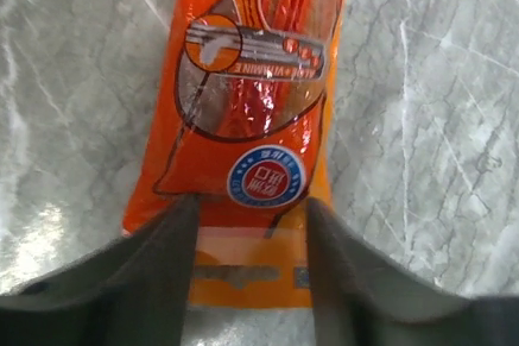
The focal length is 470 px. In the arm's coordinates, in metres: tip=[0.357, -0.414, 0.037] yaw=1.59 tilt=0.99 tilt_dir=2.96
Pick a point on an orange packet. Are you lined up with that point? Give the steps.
Orange packet: at (253, 65)
Where the gripper would land if it went straight down: (250, 206)
Offset right in the image ≈ -0.004 m
Offset up in the image ≈ 0.040 m
Image right, in the arm's axes = (cos(yaw), sin(yaw)) = (cos(1.59), sin(1.59)) = (-0.019, 1.000)
Image up, in the arm's axes = (-sin(yaw), cos(yaw)) = (-1.000, -0.019)
Move = offset right × image right + offset up × image up = -0.004 × (-0.019, 1.000) + 0.040 × (-1.000, -0.019) = (-0.040, -0.005) m
New position = tip + move = (0.357, -0.414) + (-0.040, -0.005) = (0.317, -0.419) m
Distance to move = √((-0.040)² + (-0.005)²) = 0.040 m
Lined up (within 0.02 m)? 0.040 ≥ 0.02, so no
